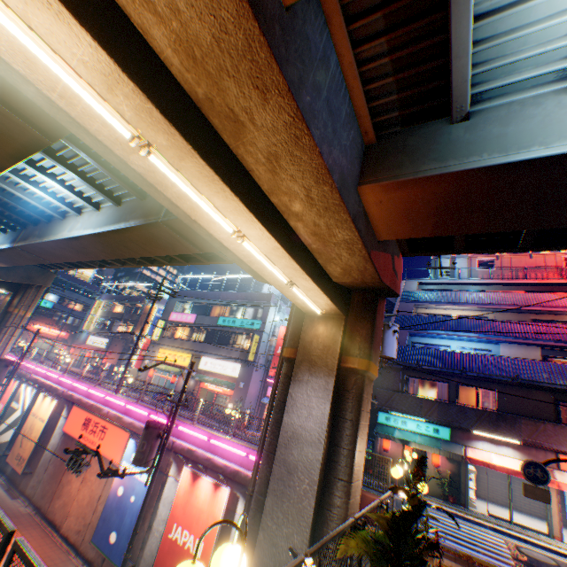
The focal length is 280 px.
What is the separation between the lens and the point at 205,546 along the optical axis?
10633mm

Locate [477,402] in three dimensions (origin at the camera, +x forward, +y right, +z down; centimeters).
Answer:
(1827, 1253, 768)

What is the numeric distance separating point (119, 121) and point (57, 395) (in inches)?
956

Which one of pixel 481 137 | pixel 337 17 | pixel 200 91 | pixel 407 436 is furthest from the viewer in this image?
pixel 407 436

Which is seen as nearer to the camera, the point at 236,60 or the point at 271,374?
the point at 236,60

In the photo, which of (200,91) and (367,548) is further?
(367,548)

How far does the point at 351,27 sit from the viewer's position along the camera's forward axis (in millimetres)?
4816

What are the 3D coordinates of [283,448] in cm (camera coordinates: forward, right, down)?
(882, -1, 514)

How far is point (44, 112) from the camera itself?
20.5 feet

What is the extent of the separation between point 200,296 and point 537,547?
3235 centimetres

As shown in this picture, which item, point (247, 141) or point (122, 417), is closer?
point (247, 141)

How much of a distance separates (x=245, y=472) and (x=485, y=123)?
1351 centimetres

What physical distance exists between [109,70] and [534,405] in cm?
2348

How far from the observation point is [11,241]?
18.0m

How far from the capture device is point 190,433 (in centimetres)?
1428

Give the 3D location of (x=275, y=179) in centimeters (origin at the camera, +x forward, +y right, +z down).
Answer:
(525, -14, -193)

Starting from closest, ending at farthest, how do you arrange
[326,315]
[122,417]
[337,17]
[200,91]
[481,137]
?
[200,91], [337,17], [481,137], [326,315], [122,417]

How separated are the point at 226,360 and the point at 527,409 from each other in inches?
920

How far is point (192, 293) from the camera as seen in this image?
35.5 meters

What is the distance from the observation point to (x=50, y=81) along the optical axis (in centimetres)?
366

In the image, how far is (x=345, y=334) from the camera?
32.1 ft

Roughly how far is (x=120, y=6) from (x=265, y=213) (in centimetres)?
339

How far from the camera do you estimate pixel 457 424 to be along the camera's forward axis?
1689 cm
